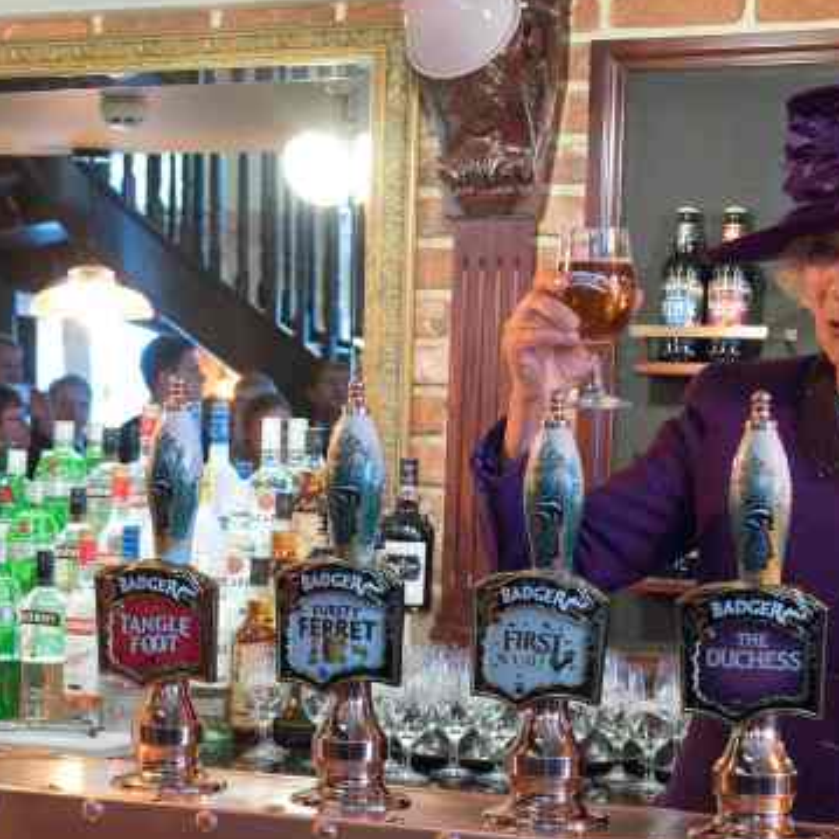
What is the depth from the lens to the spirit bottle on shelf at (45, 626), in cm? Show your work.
Opposite edges: (42, 551), (42, 722)
Real span across the view ≈ 29.5 cm
Apparent span = 722 − 551 = 171 px
Focal length ≈ 2320 px
Distance from the camera = focal length × real span / apparent span = 2320 × 29.5 / 171 = 400.2 cm
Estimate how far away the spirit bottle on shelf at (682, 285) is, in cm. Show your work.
Opposite edges: (682, 207), (676, 362)
Real span across the view ≈ 35.9 cm
Apparent span = √((682 − 676)² + (362 − 207)²) = 155 px
Distance from the camera = focal length × real span / apparent span = 2320 × 35.9 / 155 = 537.3 cm
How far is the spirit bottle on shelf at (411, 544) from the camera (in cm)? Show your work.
Opposite edges: (409, 458), (409, 610)
Real span across the view ≈ 28.7 cm
Apparent span = 610 − 458 = 152 px
Distance from the camera = focal length × real span / apparent span = 2320 × 28.7 / 152 = 438.1 cm
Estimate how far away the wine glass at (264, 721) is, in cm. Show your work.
Opposite edges: (277, 683), (259, 770)
Real span across the view ≈ 14.8 cm
Apparent span = √((277 − 259)² + (770 − 683)²) = 89 px
Distance from the camera = focal length × real span / apparent span = 2320 × 14.8 / 89 = 385.8 cm
